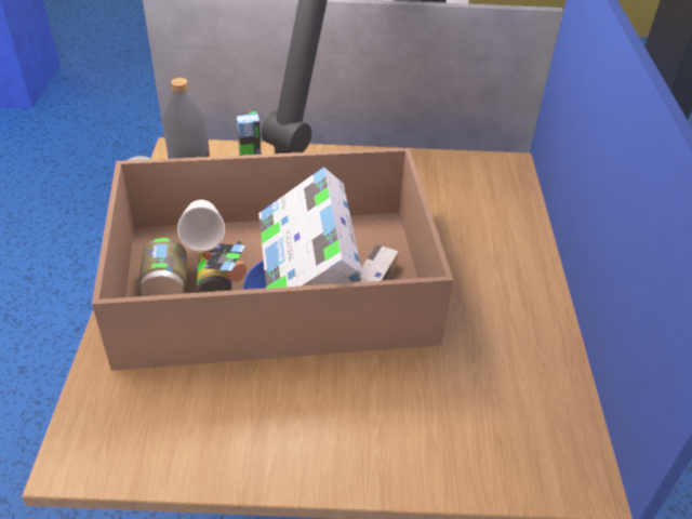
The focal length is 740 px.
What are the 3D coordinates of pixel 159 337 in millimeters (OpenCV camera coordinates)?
(-320, 135, 1271)

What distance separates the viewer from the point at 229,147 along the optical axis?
1834 millimetres

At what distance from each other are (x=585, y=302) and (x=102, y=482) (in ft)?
2.972

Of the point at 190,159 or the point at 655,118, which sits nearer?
the point at 655,118

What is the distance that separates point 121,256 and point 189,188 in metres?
0.213

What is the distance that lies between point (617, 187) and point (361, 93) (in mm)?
789

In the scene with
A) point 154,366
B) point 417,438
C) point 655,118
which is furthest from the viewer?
point 154,366

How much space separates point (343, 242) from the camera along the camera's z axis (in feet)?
4.197

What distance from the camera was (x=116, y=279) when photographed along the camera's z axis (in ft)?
4.462

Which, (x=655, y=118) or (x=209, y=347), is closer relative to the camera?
(x=655, y=118)

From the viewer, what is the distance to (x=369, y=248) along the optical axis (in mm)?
1571

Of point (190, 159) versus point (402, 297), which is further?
point (190, 159)

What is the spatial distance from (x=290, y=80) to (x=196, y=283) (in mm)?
455

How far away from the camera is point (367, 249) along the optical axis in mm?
1568

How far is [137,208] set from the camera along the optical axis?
156.1cm

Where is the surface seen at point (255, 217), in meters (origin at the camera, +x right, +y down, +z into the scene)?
(-0.197, -0.091, 1.619)

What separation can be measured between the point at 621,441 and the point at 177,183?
3.188 ft

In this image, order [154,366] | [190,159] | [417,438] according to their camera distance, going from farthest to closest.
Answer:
[190,159]
[154,366]
[417,438]

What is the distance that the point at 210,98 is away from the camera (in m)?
1.873

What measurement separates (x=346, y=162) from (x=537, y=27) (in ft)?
1.918

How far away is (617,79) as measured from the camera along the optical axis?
1273mm

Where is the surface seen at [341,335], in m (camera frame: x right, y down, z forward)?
(-0.009, 0.137, 1.327)

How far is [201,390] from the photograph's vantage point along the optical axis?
1286 mm
